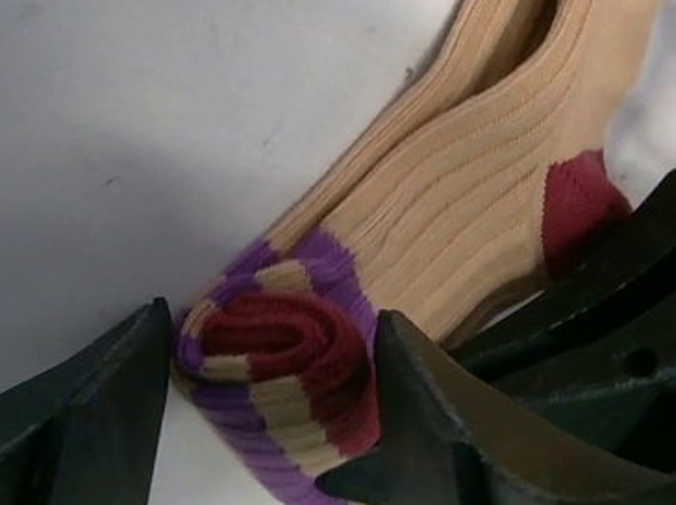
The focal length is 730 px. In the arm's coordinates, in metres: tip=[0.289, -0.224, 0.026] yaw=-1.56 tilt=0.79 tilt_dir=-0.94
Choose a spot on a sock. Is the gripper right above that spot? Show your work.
Sock: at (473, 193)
Going straight down, the gripper lands at: (270, 321)
Gap right in the image ~ 0.068 m
Gap up in the image ~ 0.009 m
Image right, in the arm's axes = (cos(yaw), sin(yaw)) = (cos(-1.56), sin(-1.56)) = (0.011, -1.000)
Image up, in the arm's axes = (-sin(yaw), cos(yaw)) = (1.000, 0.011)
Move = gap right * image right + gap up * image up = 0.068 * (0.011, -1.000) + 0.009 * (1.000, 0.011) = (0.010, -0.068) m
Target = tip + move = (0.289, -0.224) + (0.010, -0.068) = (0.299, -0.292) m
Length of the move = sqrt(0.010**2 + (-0.068)**2) = 0.069 m
Lined up (within 0.02 m)? 0.069 >= 0.02, so no
